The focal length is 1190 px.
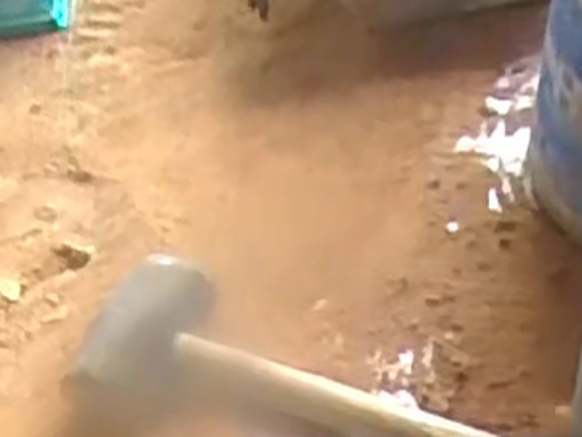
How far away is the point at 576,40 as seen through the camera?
0.801m

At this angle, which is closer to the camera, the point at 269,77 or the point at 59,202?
the point at 59,202

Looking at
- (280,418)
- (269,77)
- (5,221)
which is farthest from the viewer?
(269,77)

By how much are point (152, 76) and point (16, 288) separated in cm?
30.6

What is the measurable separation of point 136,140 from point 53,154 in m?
0.076

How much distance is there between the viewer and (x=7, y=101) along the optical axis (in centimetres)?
111.7

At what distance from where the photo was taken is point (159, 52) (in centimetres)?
116.3

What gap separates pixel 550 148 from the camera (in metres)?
0.902

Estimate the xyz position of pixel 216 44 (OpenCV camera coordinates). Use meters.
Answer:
(-0.073, -0.172, 1.167)

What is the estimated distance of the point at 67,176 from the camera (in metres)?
1.026

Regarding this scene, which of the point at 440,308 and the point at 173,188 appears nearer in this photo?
the point at 440,308

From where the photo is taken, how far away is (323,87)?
1106mm

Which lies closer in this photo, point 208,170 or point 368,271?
point 368,271

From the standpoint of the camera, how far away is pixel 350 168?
0.996 meters

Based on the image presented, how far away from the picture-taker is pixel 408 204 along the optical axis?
941 mm

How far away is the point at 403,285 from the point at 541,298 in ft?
0.319

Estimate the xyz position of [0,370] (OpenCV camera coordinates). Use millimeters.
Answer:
(-213, 112, 857)

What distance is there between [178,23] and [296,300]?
1.493 ft

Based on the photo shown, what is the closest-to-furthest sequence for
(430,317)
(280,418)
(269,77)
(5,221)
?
(280,418), (430,317), (5,221), (269,77)

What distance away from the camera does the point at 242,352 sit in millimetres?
750

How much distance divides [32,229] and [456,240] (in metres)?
0.346

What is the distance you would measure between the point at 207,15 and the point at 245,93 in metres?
0.146

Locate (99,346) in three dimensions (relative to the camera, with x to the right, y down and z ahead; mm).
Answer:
(-125, 84, 768)
